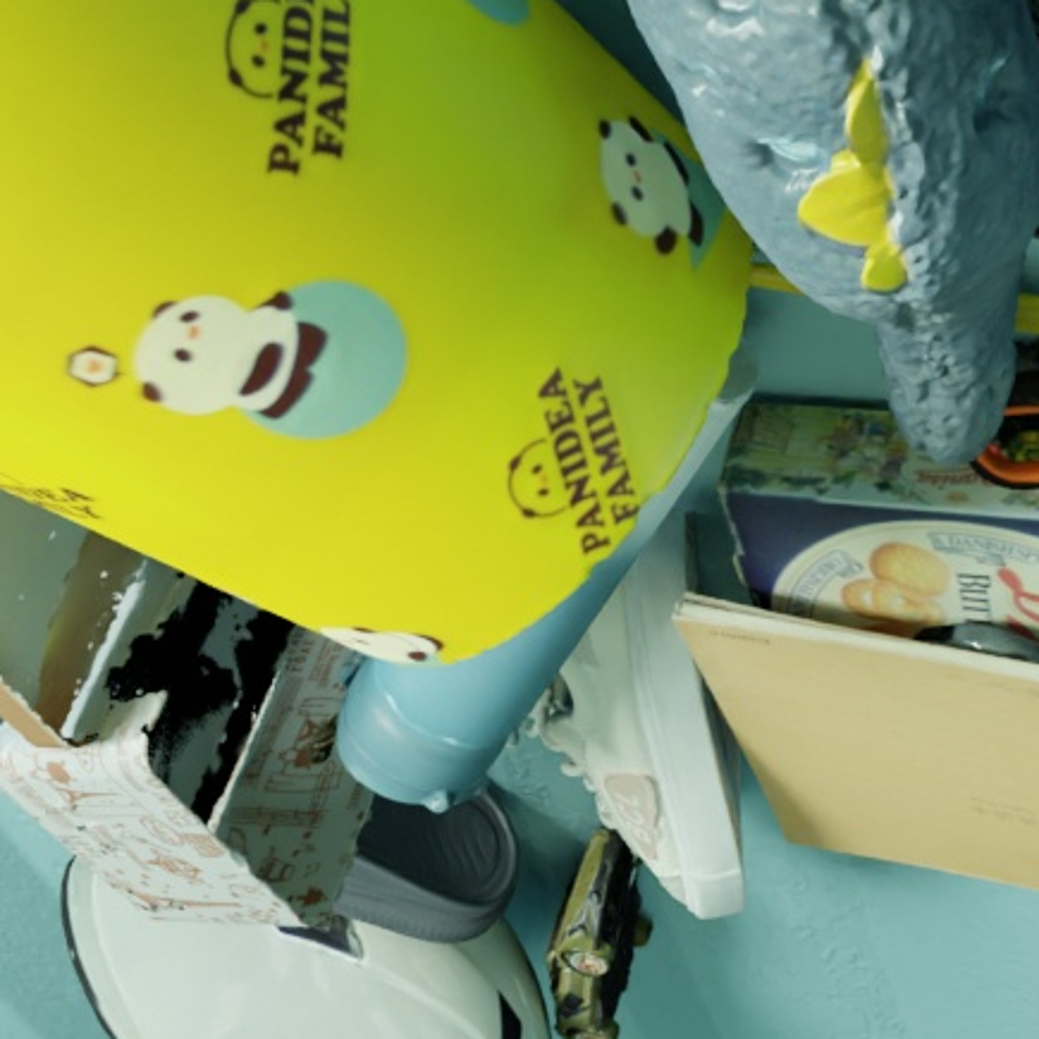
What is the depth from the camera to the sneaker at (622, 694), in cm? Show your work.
Edges: (663, 529), (741, 911)
True size across the line of sight ~ 16.1 cm
Size in pixels = sqrt((741 - 663)**2 + (911 - 529)**2) = 390 px
Focal length ~ 2190 px
Depth = focal length * true size / size in pixels = 2190 * 16.1 / 390 = 90.4 cm
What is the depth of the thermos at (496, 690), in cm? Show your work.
Edges: (736, 358), (415, 805)
True size across the line of sight ~ 19.4 cm
Size in pixels = sqrt((736 - 415)**2 + (805 - 358)**2) = 550 px
Depth = focal length * true size / size in pixels = 2190 * 19.4 / 550 = 77.2 cm
